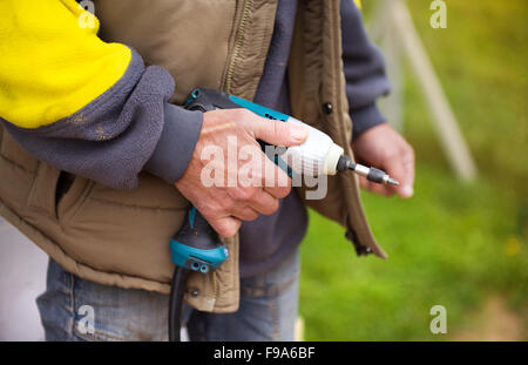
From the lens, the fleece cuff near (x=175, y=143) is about 69.4 cm away.
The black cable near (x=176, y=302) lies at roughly 76.7 cm from the camera.
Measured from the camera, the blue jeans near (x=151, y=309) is 80.5 cm away.
